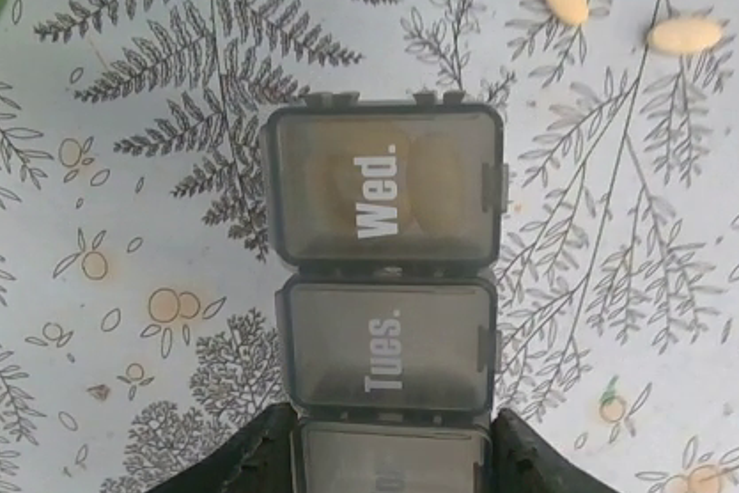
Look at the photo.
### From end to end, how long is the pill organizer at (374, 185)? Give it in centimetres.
3.9 cm.

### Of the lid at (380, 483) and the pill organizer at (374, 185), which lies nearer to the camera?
The pill organizer.

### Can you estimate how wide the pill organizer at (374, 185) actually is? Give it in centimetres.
2.6 cm.

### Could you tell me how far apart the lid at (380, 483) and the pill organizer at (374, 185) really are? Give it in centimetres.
5.8 cm.

